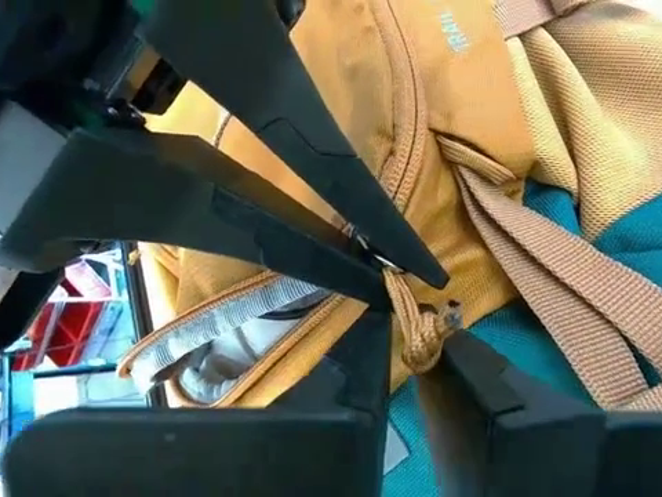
pixel [155, 91] camera range: 10.1 cm
sensor-to-pixel [24, 130] distance: 8.2 cm
straight-line distance pixel [457, 193] to pixel [357, 253]: 4.4 cm
depth reading for pixel [457, 193]: 13.7 cm
pixel [341, 147] vs pixel [651, 90] nearer camera: Pixel [341, 147]
measured depth of pixel [397, 163]: 12.4 cm
estimated depth of pixel [357, 253]: 11.3 cm
